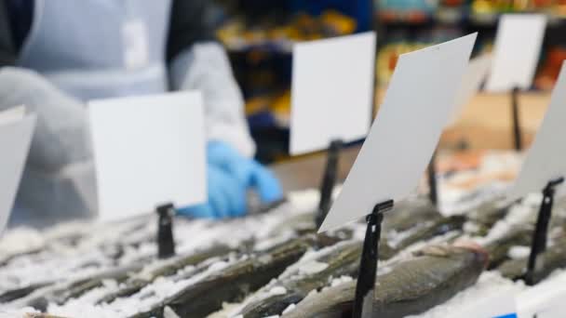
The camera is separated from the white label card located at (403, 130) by 885 mm.
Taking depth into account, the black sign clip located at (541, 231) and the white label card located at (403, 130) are 227 mm apart.
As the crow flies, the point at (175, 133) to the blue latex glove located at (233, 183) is 285 mm.
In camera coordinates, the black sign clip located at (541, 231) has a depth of 1033 mm.
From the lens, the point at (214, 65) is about 1673 mm away.
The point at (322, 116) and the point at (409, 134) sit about 300 mm from each other.
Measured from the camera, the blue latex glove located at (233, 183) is 1326 mm away.
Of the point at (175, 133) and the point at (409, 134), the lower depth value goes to the point at (409, 134).
